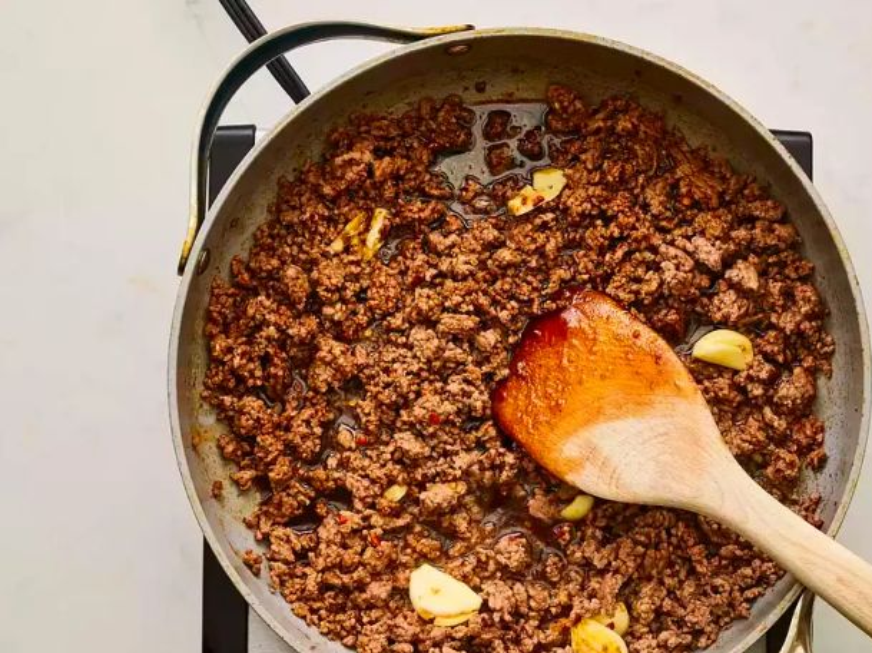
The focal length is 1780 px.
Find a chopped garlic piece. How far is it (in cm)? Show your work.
Location: (440, 593)
Opposite edges: (410, 583), (478, 607)
Span in the image = √((478 - 410)² + (607 - 583)²) = 72 px
Real span ≈ 3.2 cm
Distance = focal length · real span / span in the image = 1780 · 3.2 / 72 = 79.1 cm
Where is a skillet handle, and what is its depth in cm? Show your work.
Location: (255, 65)
Opposite edges: (178, 262), (467, 25)
Span in the image = √((467 - 178)² + (262 - 25)²) = 374 px
Real span ≈ 15.7 cm
Distance = focal length · real span / span in the image = 1780 · 15.7 / 374 = 74.7 cm
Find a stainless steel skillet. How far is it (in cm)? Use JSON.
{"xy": [519, 80], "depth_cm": 82.0}
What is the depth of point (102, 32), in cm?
88.1
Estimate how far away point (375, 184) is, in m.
0.807
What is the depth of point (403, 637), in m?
0.788
